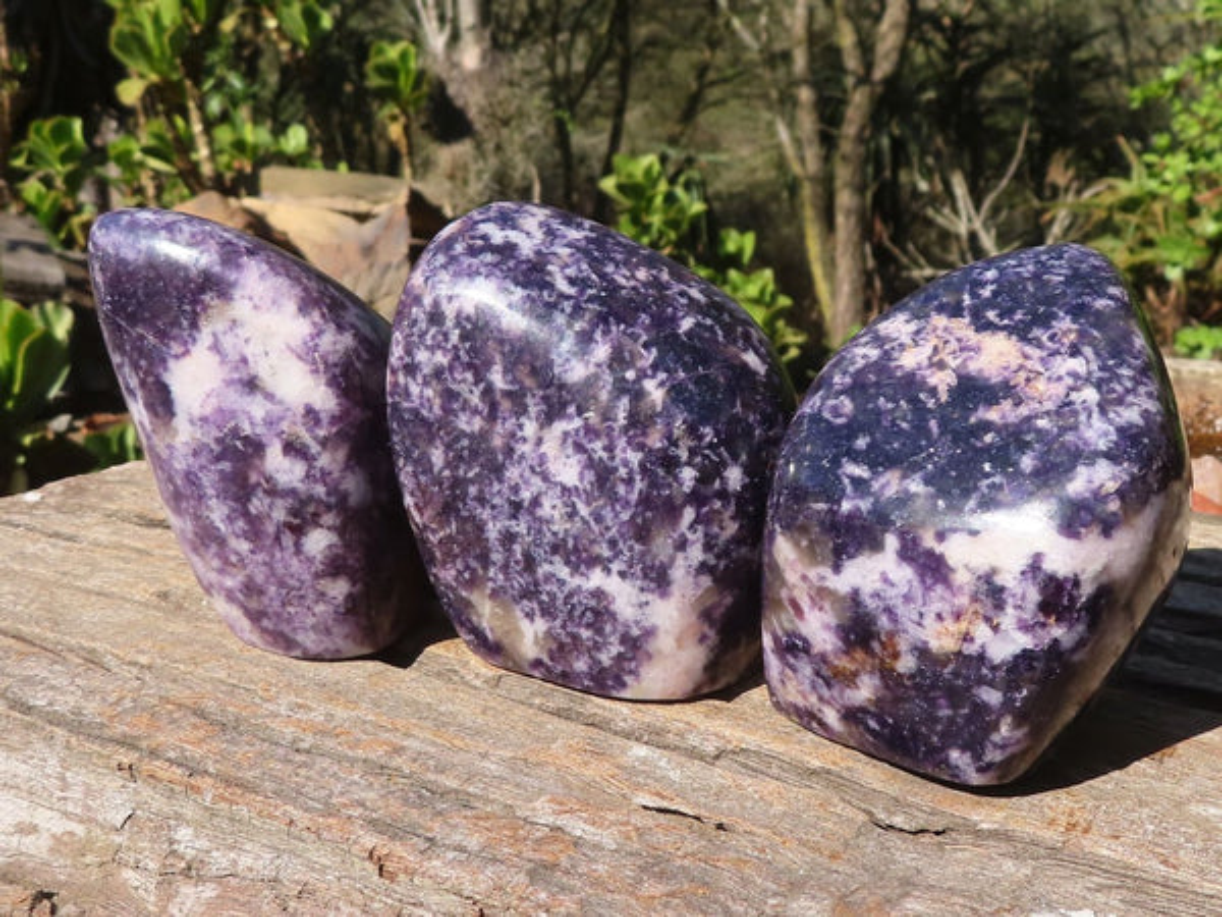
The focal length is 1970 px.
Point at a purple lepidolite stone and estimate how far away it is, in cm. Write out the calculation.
Location: (972, 518)
Edge pixels: (874, 754), (1086, 249)
Size in pixels = √((1086 − 874)² + (754 − 249)²) = 548 px
Physical size ≈ 12.0 cm
Distance = focal length × physical size ÷ size in pixels = 1970 × 12.0 ÷ 548 = 43.1 cm
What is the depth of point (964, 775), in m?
0.441
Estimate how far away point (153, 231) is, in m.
0.474
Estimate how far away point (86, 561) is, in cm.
57.2
